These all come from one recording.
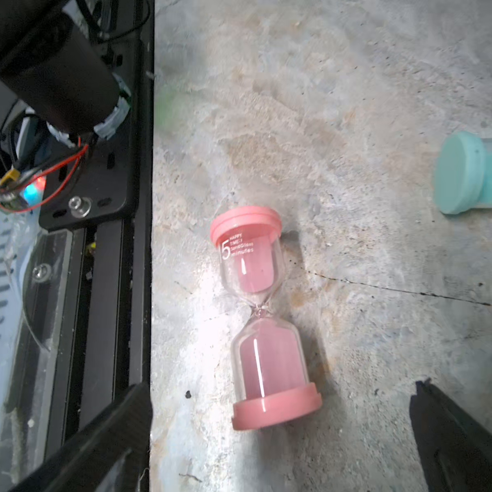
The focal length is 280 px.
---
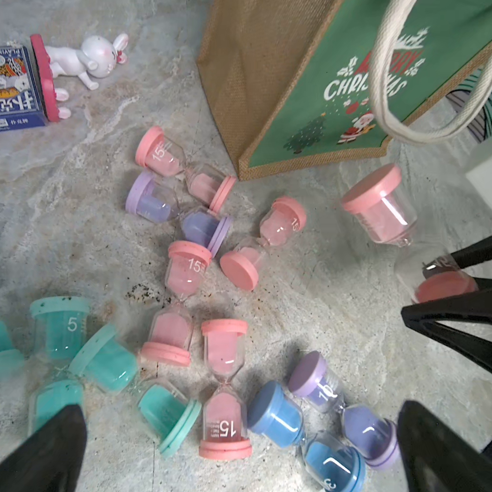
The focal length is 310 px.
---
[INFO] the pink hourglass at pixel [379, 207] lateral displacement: 10 centimetres right
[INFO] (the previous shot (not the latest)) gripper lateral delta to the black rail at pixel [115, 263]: 12 centimetres left
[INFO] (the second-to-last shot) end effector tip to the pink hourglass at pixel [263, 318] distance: 5 centimetres
